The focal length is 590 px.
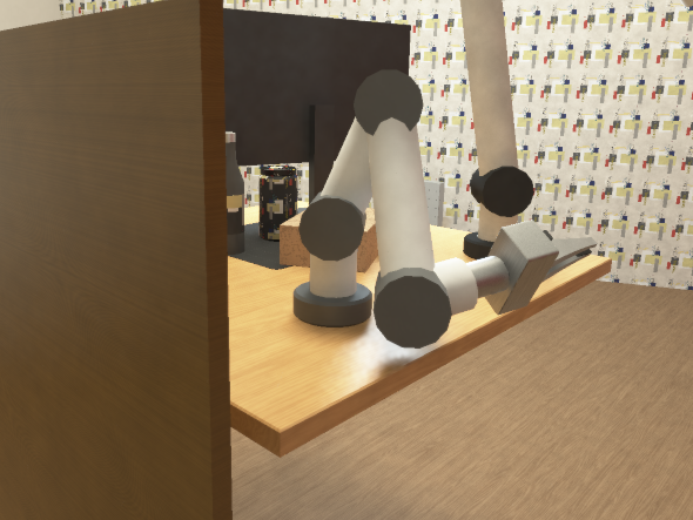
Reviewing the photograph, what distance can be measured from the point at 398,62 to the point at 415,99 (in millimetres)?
879

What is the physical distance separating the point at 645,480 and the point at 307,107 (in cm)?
160.5

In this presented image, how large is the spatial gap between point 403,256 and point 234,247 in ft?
1.738

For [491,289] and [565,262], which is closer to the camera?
[491,289]

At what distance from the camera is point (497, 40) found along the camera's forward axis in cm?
104.9

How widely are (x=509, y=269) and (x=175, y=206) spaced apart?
0.430 meters

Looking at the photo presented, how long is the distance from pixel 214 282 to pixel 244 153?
95.1 centimetres

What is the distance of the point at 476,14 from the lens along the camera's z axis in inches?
40.92

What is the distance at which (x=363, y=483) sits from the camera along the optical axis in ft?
6.291

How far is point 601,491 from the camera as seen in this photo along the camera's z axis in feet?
6.363

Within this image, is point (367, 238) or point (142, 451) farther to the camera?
point (367, 238)

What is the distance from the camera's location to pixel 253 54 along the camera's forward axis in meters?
1.304

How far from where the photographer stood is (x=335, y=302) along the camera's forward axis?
791mm

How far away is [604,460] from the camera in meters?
2.099

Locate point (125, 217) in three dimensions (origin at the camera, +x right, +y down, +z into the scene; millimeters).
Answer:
(-193, -37, 508)

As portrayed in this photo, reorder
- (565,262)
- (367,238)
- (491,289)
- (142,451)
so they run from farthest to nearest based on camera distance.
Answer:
1. (367,238)
2. (565,262)
3. (491,289)
4. (142,451)

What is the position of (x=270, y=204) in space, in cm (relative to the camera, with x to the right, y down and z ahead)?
(-15.7, -11.5, 122.1)

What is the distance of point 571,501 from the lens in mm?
1883

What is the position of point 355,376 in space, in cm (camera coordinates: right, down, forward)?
(0.9, 12.7, 66.5)

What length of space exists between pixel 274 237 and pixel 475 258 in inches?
16.02

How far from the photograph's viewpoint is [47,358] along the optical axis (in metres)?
0.691

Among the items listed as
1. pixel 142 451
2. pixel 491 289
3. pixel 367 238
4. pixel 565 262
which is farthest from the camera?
pixel 367 238
